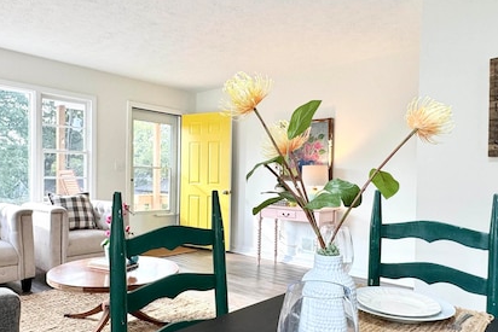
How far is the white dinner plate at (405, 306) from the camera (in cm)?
95.7
